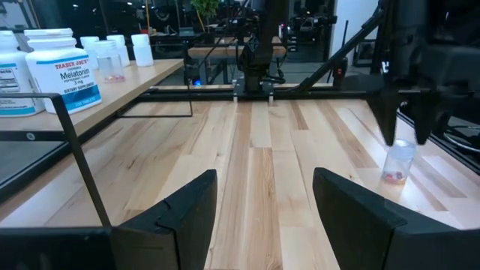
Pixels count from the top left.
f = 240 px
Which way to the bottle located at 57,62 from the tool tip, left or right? In this image, the bottle located at 57,62 sits on the gripper's left.
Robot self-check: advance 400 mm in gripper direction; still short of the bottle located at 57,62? Nope.
